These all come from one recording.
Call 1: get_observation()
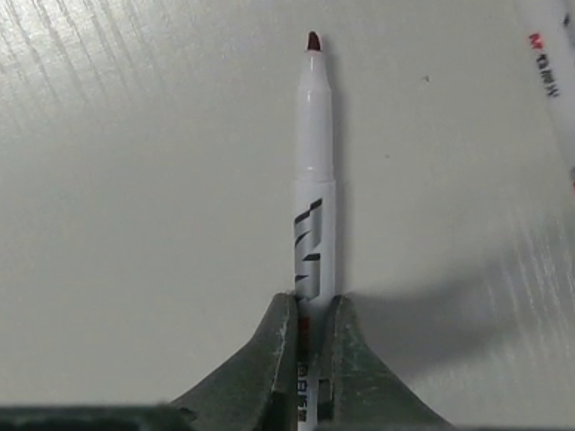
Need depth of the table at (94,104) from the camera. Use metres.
Approximately 0.141 m
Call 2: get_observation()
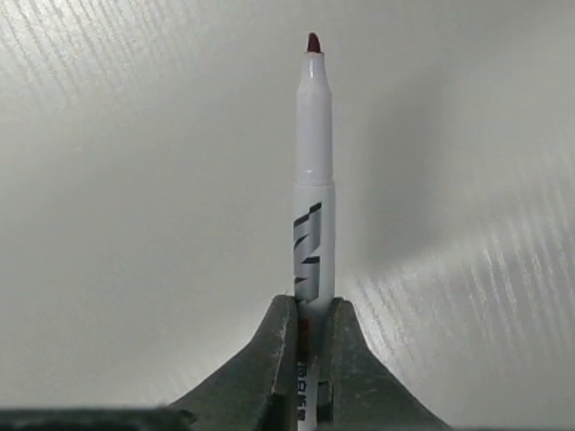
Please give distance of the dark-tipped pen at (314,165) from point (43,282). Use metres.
Approximately 0.118 m
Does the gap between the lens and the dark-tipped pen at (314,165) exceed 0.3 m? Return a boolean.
False
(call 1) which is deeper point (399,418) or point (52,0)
Point (52,0)
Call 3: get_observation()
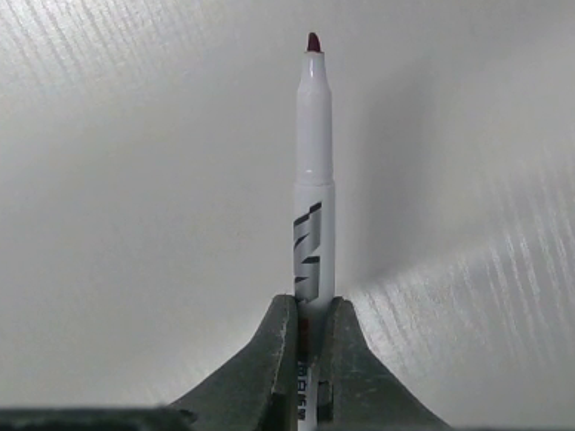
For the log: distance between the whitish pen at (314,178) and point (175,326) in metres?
Approximately 0.087 m
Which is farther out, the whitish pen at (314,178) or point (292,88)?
Point (292,88)
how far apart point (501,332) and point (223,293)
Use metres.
Approximately 0.091 m
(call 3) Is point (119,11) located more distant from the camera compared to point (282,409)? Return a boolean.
True
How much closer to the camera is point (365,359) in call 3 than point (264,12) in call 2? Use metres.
0.077 m
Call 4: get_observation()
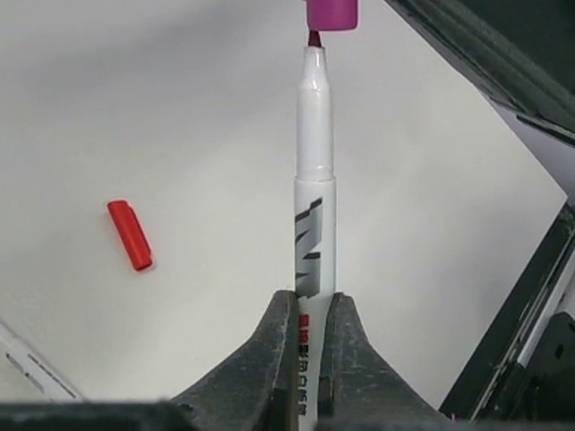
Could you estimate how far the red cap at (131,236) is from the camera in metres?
Approximately 0.338 m
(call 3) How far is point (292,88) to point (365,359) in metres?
Approximately 0.095 m
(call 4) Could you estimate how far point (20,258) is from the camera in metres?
Approximately 0.313 m
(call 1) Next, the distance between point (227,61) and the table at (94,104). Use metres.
Approximately 0.033 m
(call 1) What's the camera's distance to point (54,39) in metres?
Approximately 0.139 m
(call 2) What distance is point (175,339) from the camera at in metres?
Approximately 0.203 m
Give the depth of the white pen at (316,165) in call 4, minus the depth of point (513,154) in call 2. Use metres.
-0.042 m
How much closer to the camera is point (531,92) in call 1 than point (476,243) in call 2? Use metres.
0.054 m
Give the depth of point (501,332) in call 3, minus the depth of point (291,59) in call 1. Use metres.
0.049 m
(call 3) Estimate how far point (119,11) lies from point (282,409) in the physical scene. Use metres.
Approximately 0.133 m
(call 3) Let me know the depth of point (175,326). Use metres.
Approximately 0.194 m
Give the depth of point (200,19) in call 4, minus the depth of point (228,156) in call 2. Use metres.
0.267 m
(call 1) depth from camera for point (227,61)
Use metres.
Approximately 0.135 m
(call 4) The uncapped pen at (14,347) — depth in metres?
Approximately 0.292 m
